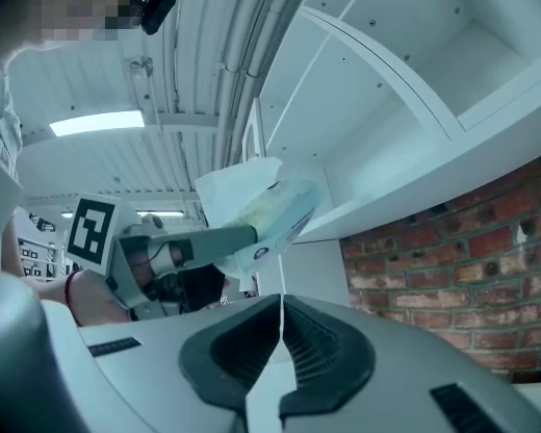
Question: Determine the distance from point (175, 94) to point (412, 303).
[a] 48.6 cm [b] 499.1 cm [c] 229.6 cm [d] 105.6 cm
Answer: c

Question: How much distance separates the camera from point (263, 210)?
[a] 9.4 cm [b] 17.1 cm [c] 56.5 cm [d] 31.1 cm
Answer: b

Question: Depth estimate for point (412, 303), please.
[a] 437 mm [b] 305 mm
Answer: b

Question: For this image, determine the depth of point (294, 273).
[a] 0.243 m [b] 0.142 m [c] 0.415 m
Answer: c

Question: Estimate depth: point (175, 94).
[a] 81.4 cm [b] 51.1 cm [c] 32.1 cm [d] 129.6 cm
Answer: d

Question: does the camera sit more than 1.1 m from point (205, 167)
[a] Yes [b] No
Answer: a

